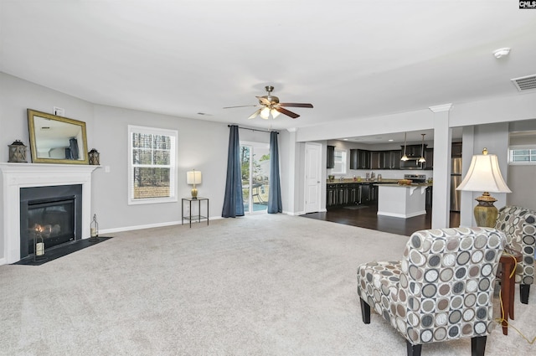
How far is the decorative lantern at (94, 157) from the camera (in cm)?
505.1
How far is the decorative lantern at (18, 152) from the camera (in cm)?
367.1
